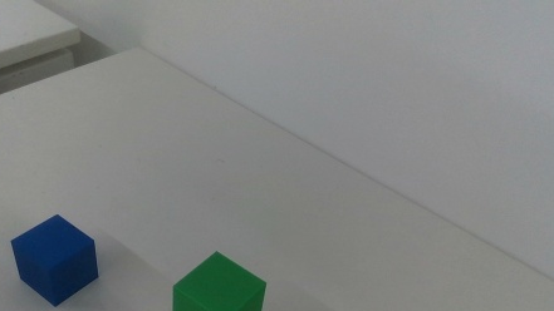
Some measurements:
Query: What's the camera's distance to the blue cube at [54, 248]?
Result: Approx. 503 millimetres.
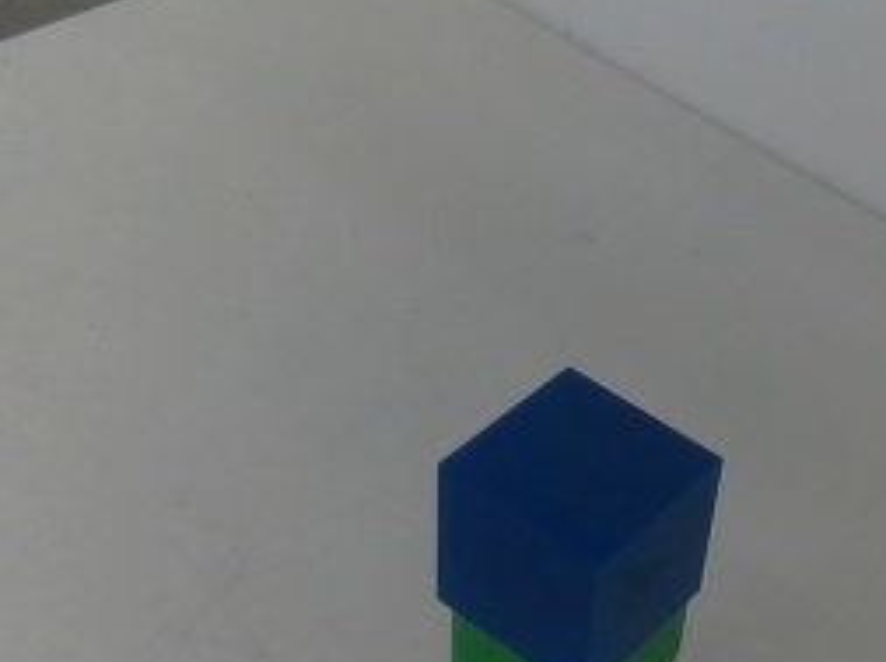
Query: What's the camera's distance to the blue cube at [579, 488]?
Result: Approx. 387 millimetres.
